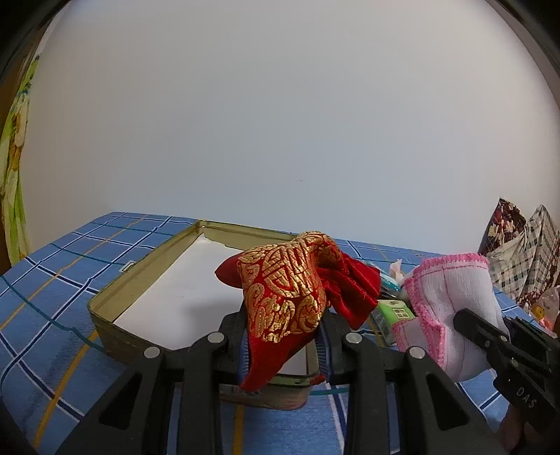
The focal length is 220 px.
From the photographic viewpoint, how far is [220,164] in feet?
1.476

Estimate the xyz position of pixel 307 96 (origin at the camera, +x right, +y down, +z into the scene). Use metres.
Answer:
(0.062, -0.332, 0.397)

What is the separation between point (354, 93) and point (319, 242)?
0.478 meters

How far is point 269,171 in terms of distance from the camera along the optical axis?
0.463m

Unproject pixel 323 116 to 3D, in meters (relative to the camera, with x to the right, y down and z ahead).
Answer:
(0.099, -0.290, 0.418)

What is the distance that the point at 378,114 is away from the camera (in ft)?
1.376

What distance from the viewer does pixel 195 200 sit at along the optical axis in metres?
0.477

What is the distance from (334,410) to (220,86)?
0.569m

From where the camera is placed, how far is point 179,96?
37.3cm

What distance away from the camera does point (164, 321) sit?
172 mm

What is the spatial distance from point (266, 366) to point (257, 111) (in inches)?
18.76

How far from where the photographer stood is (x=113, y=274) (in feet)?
0.703

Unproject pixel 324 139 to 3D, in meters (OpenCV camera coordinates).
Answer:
(0.102, -0.238, 0.439)

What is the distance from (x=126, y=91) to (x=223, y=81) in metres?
0.266

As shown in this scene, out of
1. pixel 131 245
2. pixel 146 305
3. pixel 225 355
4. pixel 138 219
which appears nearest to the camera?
pixel 225 355

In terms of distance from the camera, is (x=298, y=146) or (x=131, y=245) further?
(x=298, y=146)

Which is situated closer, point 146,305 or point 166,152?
point 146,305

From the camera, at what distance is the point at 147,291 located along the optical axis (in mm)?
204

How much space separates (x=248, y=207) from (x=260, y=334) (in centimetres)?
42.9

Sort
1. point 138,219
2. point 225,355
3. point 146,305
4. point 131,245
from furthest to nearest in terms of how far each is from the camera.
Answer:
point 138,219, point 131,245, point 146,305, point 225,355

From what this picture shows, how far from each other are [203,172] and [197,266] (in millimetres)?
267

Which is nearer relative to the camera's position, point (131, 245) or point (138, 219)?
point (131, 245)

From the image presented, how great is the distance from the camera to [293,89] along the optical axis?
0.389 meters
